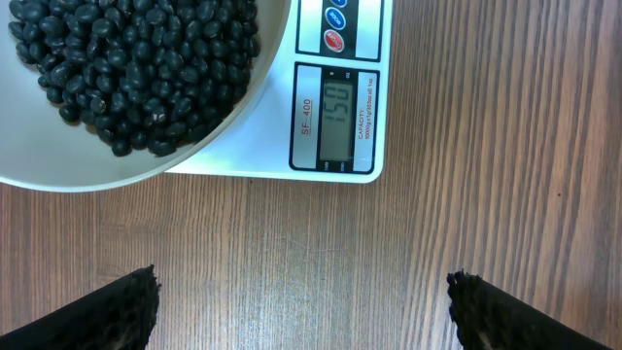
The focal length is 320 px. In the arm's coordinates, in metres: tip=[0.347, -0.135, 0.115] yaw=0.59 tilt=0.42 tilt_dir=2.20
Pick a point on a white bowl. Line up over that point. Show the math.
White bowl: pixel (56, 159)
Going straight down, the gripper lands at: (313, 218)
Offset right in the picture ≈ -0.119 m
Offset up in the picture ≈ 0.039 m
Picture right, in the arm's axes = (cos(yaw), sin(yaw)) = (cos(0.59), sin(0.59)) = (0.831, 0.556)
Picture up, in the arm's axes = (-sin(yaw), cos(yaw)) = (-0.556, 0.831)
Move = offset right × picture right + offset up × picture up = -0.119 × (0.831, 0.556) + 0.039 × (-0.556, 0.831) = (-0.121, -0.034) m
Target = tip + move = (0.347, -0.135) + (-0.121, -0.034) = (0.226, -0.169) m
Length of the move = √((-0.121)² + (-0.034)²) = 0.126 m
Already lined up (within 0.02 m)? 0.126 ≥ 0.02, so no
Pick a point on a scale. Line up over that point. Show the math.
Scale: pixel (307, 137)
Going straight down, the gripper lands at: (313, 218)
Offset right in the picture ≈ -0.004 m
Offset up in the picture ≈ 0.055 m
Picture right, in the arm's axes = (cos(yaw), sin(yaw)) = (cos(0.59), sin(0.59)) = (0.831, 0.556)
Picture up, in the arm's axes = (-sin(yaw), cos(yaw)) = (-0.556, 0.831)
Move = offset right × picture right + offset up × picture up = -0.004 × (0.831, 0.556) + 0.055 × (-0.556, 0.831) = (-0.034, 0.043) m
Target = tip + move = (0.347, -0.135) + (-0.034, 0.043) = (0.313, -0.092) m
Length of the move = √((-0.034)² + 0.043²) = 0.055 m
Already lined up (within 0.02 m)? 0.055 ≥ 0.02, so no
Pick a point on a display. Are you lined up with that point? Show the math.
Display: pixel (335, 144)
Going straight down, the gripper lands at: (313, 218)
Offset right in the picture ≈ 0.014 m
Offset up in the picture ≈ 0.051 m
Picture right, in the arm's axes = (cos(yaw), sin(yaw)) = (cos(0.59), sin(0.59)) = (0.831, 0.556)
Picture up, in the arm's axes = (-sin(yaw), cos(yaw)) = (-0.556, 0.831)
Move = offset right × picture right + offset up × picture up = 0.014 × (0.831, 0.556) + 0.051 × (-0.556, 0.831) = (-0.017, 0.050) m
Target = tip + move = (0.347, -0.135) + (-0.017, 0.050) = (0.330, -0.085) m
Length of the move = √((-0.017)² + 0.050²) = 0.053 m
Lined up (within 0.02 m)? 0.053 ≥ 0.02, so no
